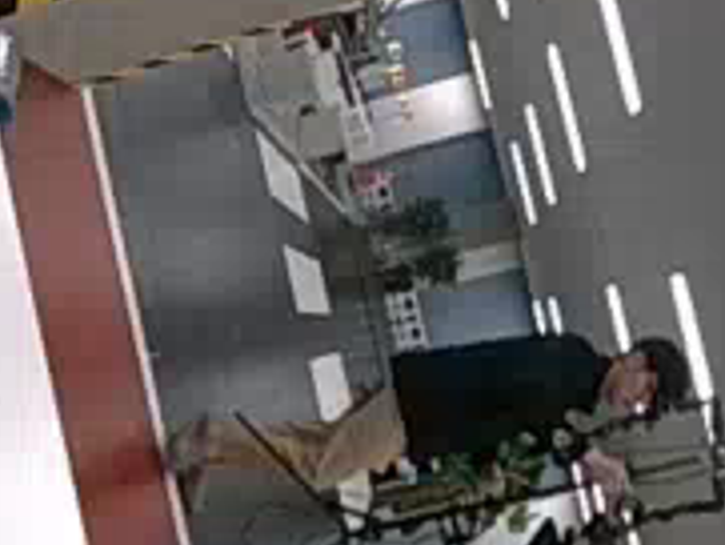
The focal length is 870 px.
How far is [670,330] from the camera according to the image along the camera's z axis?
693.2 centimetres

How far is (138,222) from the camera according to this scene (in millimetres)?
3399

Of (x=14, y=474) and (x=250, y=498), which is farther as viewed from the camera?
(x=250, y=498)

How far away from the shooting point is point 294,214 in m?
8.10

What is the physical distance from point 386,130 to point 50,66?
7226mm

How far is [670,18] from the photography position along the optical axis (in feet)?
17.47

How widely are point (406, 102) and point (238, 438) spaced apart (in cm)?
712.9

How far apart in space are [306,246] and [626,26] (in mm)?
3389

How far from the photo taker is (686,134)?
217.04 inches

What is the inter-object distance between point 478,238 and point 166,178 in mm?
6399

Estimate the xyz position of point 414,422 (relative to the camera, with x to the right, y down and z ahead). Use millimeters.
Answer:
(170, 522, 3045)

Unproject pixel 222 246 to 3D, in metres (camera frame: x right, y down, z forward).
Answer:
(-0.794, -0.146, 4.836)

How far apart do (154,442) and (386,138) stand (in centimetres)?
722.0

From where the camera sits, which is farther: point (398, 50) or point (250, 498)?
point (398, 50)

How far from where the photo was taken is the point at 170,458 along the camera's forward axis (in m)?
3.12

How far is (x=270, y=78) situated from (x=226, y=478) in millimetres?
4236

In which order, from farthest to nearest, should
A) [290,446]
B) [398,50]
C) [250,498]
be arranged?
[398,50] → [250,498] → [290,446]

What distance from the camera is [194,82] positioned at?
5.09 meters

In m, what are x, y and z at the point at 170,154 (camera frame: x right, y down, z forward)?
(-0.942, -0.576, 4.186)

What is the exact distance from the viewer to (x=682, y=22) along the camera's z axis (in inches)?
202.21

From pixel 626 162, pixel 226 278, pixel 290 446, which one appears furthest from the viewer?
pixel 626 162

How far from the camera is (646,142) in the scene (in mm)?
6462

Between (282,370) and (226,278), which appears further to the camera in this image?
(282,370)
